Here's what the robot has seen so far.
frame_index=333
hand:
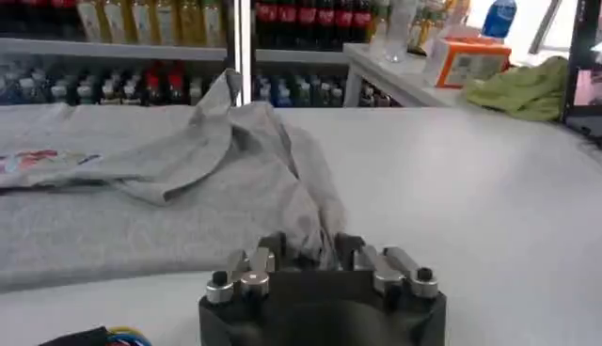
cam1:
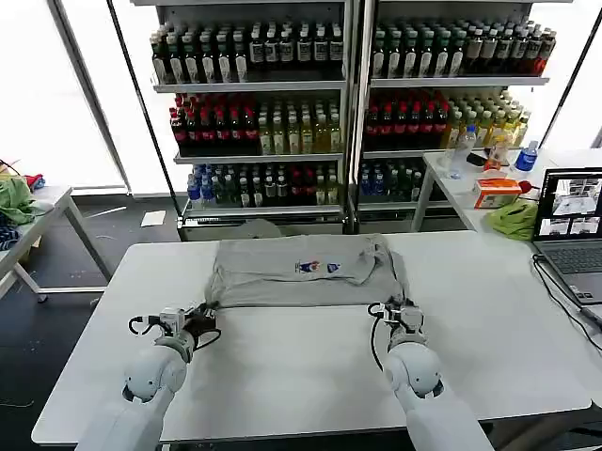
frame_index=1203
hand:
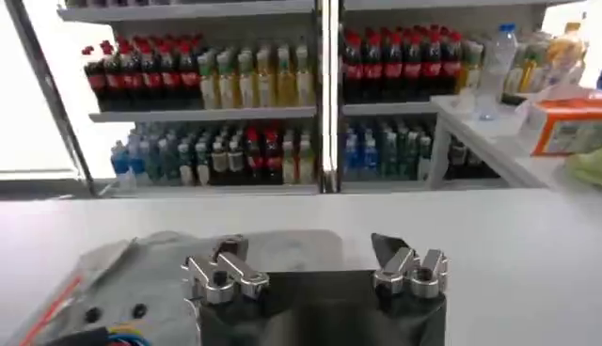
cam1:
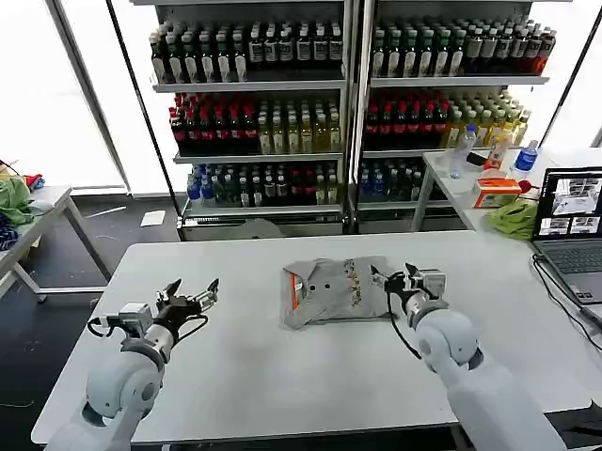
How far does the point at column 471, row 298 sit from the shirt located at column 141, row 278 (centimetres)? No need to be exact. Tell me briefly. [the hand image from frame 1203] Looks like 33 cm.
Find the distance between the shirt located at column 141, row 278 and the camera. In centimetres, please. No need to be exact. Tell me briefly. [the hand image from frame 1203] Its depth is about 31 cm.
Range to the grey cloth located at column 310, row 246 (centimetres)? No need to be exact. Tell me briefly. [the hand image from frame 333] About 21 cm.
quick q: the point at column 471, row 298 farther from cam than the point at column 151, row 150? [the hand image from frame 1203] Nope.
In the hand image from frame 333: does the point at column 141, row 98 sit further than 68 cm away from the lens Yep.
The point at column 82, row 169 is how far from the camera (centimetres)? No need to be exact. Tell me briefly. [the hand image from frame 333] Depth: 26 cm.
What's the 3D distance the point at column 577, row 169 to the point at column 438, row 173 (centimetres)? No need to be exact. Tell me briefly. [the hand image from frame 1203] I'd say 58 cm.
